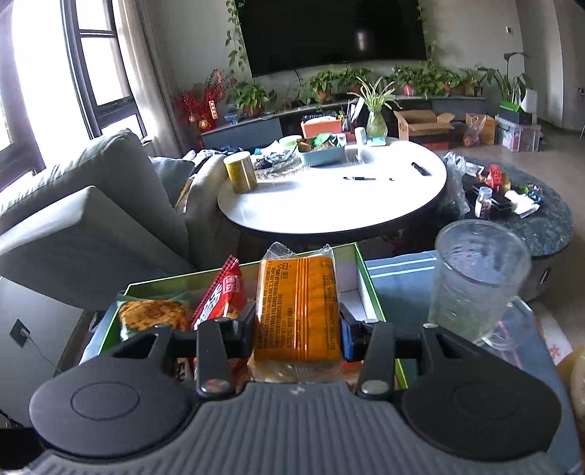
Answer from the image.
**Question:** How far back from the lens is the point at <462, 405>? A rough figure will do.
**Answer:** Somewhere near 2in.

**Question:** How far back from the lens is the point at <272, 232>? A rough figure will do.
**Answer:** Somewhere near 25in.

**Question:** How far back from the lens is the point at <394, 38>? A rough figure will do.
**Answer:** Somewhere near 70in.

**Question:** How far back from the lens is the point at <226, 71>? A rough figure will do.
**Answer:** Somewhere near 77in.

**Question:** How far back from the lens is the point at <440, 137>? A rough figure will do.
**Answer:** Somewhere near 73in.

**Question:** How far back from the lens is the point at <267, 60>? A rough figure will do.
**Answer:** Somewhere near 76in.

